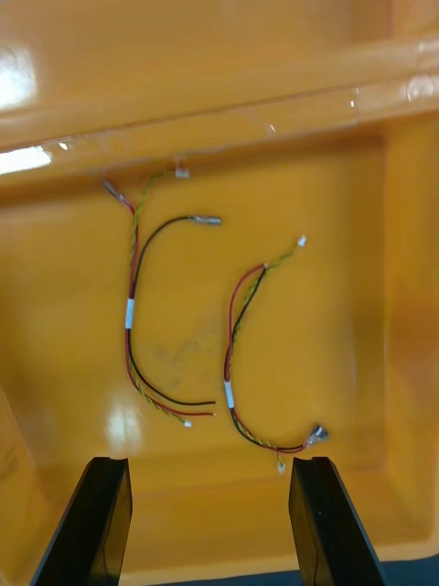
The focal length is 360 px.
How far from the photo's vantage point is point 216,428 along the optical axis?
0.30 meters

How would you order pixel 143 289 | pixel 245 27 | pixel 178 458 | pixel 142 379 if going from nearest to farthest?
pixel 245 27 < pixel 143 289 < pixel 142 379 < pixel 178 458

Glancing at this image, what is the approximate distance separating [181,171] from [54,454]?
10.08 inches

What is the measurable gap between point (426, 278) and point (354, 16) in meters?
0.15

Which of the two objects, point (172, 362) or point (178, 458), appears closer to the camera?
point (172, 362)

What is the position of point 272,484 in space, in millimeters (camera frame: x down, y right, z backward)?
(168, 53, -313)

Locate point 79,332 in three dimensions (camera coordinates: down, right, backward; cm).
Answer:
(3.0, -9.8, -26.7)

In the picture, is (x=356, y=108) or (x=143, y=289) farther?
(x=143, y=289)

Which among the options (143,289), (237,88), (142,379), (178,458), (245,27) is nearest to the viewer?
(237,88)

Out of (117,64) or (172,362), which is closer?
(117,64)

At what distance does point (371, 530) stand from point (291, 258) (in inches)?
8.30

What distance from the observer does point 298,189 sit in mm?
234

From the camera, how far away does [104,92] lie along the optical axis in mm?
214

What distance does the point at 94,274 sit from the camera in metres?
0.25

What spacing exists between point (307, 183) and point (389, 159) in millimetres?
52

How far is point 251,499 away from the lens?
30.6cm

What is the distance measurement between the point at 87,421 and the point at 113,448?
0.109ft

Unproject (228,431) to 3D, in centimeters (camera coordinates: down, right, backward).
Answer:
(11.5, 1.4, -29.8)

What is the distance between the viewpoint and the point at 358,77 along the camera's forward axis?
0.16m

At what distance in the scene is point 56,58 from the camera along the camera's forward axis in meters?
0.21

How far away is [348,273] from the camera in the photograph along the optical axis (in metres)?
0.25

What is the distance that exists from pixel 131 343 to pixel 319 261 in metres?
0.15

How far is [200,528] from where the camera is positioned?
288 mm
